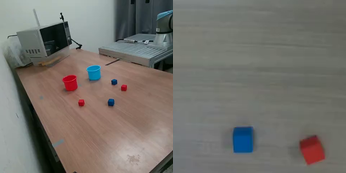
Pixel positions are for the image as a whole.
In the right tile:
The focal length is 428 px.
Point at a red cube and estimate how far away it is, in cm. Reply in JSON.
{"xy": [311, 149], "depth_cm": 56.2}
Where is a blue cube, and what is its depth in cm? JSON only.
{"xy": [243, 140], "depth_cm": 56.3}
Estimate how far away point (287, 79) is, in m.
0.565
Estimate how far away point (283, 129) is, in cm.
58.4
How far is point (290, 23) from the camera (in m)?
0.545
